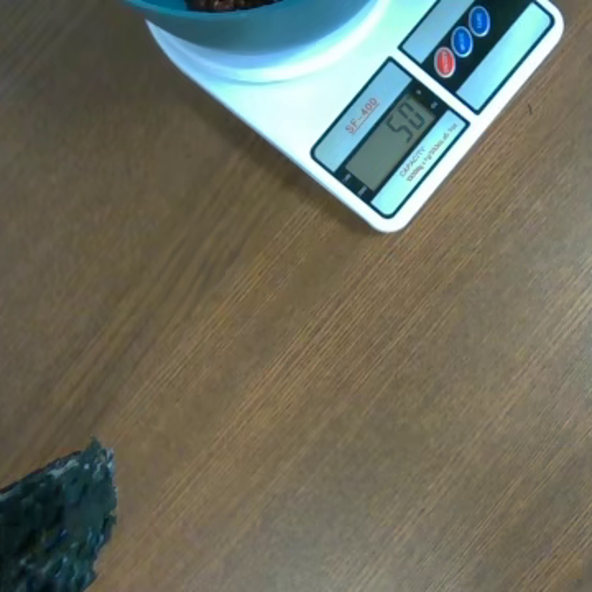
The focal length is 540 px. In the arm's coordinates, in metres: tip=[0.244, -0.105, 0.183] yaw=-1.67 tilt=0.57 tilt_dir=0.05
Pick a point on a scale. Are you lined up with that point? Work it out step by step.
Scale: pixel (374, 101)
Going straight down, the gripper lands at: (400, 396)
Offset right in the picture ≈ -0.015 m
Offset up in the picture ≈ 0.156 m
Picture right, in the arm's axes = (cos(yaw), sin(yaw)) = (cos(-1.67), sin(-1.67)) = (-0.099, -0.995)
Picture up, in the arm's axes = (-sin(yaw), cos(yaw)) = (0.995, -0.099)
Move = offset right × picture right + offset up × picture up = -0.015 × (-0.099, -0.995) + 0.156 × (0.995, -0.099) = (0.157, -0.001) m
Target = tip + move = (0.244, -0.105) + (0.157, -0.001) = (0.401, -0.106) m
Distance to move = √(0.157² + (-0.001)²) = 0.157 m
Lined up (within 0.02 m)? 0.157 ≥ 0.02, so no
